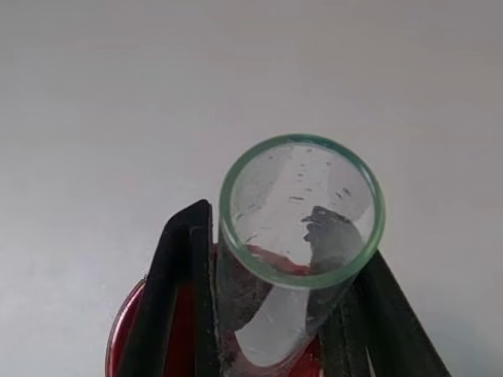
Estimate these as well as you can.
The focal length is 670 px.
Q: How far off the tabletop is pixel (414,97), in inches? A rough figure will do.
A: 0 inches
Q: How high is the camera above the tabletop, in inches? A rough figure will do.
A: 12 inches
